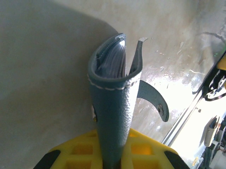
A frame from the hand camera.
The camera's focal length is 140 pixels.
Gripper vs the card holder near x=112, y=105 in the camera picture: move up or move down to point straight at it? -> up
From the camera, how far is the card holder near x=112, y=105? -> 5.3 cm
